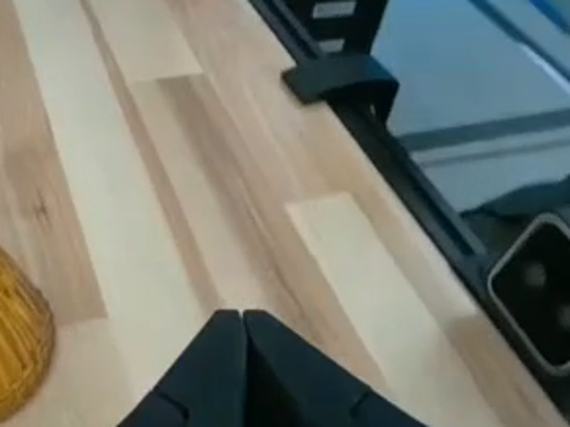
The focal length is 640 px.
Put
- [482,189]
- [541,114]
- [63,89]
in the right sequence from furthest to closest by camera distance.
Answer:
[541,114], [482,189], [63,89]

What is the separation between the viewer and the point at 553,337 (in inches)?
9.51

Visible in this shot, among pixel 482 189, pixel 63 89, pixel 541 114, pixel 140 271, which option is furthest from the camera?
pixel 541 114

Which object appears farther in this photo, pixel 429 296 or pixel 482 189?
pixel 482 189

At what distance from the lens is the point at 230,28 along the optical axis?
0.397m

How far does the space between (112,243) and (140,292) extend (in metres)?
0.028

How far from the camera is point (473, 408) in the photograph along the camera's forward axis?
242 millimetres

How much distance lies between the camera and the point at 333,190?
12.20 inches

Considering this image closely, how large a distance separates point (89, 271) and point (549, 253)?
0.172m

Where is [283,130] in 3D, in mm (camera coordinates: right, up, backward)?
(-2, 43, -336)

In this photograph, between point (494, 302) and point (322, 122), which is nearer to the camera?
point (494, 302)

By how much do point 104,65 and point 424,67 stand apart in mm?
1897

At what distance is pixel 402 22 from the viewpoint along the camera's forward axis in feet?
7.594

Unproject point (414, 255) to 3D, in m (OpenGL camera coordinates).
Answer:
(0.056, -0.019, -0.290)

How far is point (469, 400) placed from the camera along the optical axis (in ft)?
0.803

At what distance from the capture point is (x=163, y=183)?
0.293 m

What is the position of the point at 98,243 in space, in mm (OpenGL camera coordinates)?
(-79, -13, -261)

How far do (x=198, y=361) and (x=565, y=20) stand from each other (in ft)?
2.146

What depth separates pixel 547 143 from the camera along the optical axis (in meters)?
1.944

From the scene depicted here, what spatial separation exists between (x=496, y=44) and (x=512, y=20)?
6.99 inches

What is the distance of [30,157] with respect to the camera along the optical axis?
0.289m

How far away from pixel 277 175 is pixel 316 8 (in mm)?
398

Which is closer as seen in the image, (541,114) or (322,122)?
(322,122)
